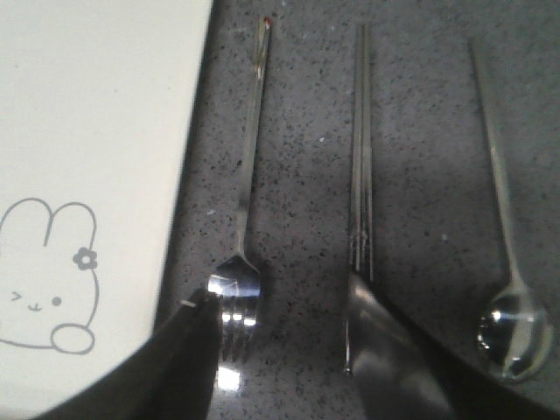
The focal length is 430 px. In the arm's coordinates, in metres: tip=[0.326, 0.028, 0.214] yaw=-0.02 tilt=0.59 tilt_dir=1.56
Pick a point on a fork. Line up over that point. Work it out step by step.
Fork: at (234, 280)
Going straight down, the gripper lands at: (288, 311)
Offset right in the picture ≈ -0.025 m
Offset up in the picture ≈ 0.014 m
Picture right, in the arm's axes = (cos(yaw), sin(yaw)) = (cos(-0.02), sin(-0.02)) = (1.000, -0.020)
Picture up, in the arm's axes = (-sin(yaw), cos(yaw)) = (0.020, 1.000)
Move = offset right * picture right + offset up * picture up = -0.025 * (1.000, -0.020) + 0.014 * (0.020, 1.000) = (-0.025, 0.015) m
New position = tip + move = (0.326, 0.028) + (-0.025, 0.015) = (0.301, 0.043) m
Length of the move = sqrt((-0.025)^2 + 0.015^2) = 0.029 m
Already lined up (within 0.02 m)? 0.029 >= 0.02, so no
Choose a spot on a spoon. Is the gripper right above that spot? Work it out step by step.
Spoon: at (514, 339)
Going straight down, the gripper lands at: (288, 311)
Offset right in the picture ≈ 0.111 m
Offset up in the picture ≈ -0.016 m
Picture right, in the arm's axes = (cos(yaw), sin(yaw)) = (cos(-0.02), sin(-0.02)) = (1.000, -0.020)
Picture up, in the arm's axes = (-sin(yaw), cos(yaw)) = (0.020, 1.000)
Move = offset right * picture right + offset up * picture up = 0.111 * (1.000, -0.020) + (-0.016) * (0.020, 1.000) = (0.111, -0.018) m
New position = tip + move = (0.326, 0.028) + (0.111, -0.018) = (0.437, 0.010) m
Length of the move = sqrt(0.111^2 + (-0.018)^2) = 0.112 m
Lined up (within 0.02 m)? 0.112 >= 0.02, so no
